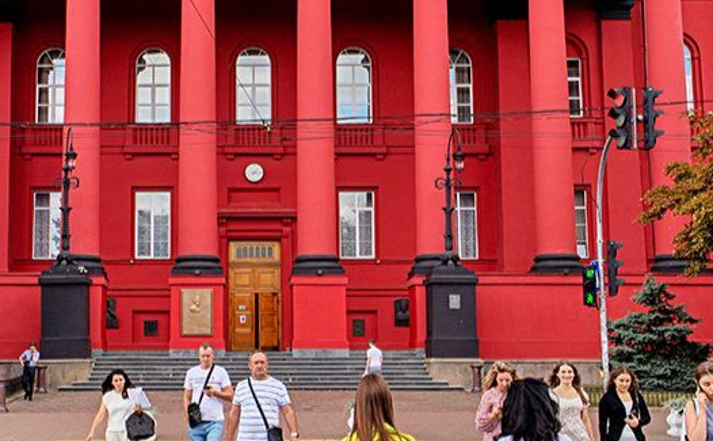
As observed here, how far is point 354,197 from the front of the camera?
35.6 meters

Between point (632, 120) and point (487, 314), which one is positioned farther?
point (487, 314)

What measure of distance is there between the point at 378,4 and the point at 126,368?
16718 mm

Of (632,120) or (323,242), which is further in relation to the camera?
(323,242)

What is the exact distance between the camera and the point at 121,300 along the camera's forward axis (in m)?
32.8

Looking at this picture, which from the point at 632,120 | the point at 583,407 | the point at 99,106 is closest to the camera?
the point at 583,407

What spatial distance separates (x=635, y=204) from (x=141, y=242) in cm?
1723

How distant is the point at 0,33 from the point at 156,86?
5945mm

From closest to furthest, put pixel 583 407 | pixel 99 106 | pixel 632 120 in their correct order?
pixel 583 407
pixel 632 120
pixel 99 106

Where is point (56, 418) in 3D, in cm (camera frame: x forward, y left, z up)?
(2118, 672, -443)

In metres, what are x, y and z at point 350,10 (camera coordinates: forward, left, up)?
(36.40, 0.31, 7.75)

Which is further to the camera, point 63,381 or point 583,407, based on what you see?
point 63,381

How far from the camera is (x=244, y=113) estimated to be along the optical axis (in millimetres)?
35457

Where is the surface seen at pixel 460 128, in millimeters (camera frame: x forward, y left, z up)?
(36113, -3637, 3326)

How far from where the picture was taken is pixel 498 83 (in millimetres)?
35983

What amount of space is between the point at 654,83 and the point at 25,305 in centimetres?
2144

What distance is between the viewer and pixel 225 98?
3522cm

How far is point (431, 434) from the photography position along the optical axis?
1965 cm

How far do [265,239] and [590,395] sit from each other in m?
14.1

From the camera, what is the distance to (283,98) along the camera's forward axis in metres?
35.3

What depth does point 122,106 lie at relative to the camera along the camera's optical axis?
34886mm

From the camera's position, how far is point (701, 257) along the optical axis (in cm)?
2854

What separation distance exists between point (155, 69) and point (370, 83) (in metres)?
7.98
